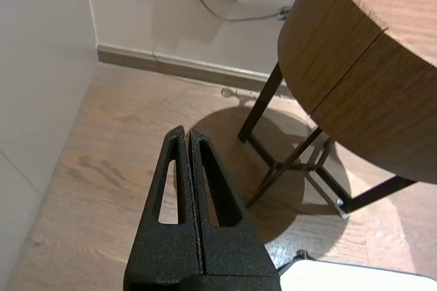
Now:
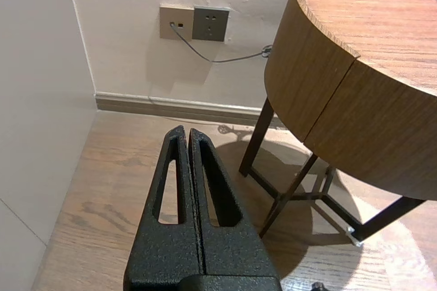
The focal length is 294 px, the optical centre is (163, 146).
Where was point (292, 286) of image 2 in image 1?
[276, 250]
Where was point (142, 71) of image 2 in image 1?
[148, 24]
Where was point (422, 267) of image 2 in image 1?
[400, 241]
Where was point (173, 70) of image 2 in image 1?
[180, 26]
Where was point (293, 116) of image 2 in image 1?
[304, 87]
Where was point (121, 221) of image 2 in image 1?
[116, 177]
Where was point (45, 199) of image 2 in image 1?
[42, 151]
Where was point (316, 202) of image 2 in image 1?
[310, 173]
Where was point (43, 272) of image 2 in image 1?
[38, 220]
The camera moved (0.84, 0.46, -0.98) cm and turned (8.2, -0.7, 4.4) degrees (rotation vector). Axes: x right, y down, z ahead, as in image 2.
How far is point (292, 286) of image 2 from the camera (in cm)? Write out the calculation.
Same point in image 1: (276, 250)
Lens distortion: small
With the camera's turn undone = (276, 250) rotated by (-8.2, 0.7, -4.4) degrees = (297, 291)
Disparity in x = 297 - 292 = 5 px, too small to triangulate
Estimated depth ≈ 73.0 cm
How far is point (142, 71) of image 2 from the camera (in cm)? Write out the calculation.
Same point in image 1: (148, 24)
Lens distortion: small
With the camera's turn undone = (148, 24) rotated by (-8.2, 0.7, -4.4) degrees = (145, 72)
Disparity in x = 145 - 142 = 3 px, too small to triangulate
Estimated depth ≈ 94.6 cm
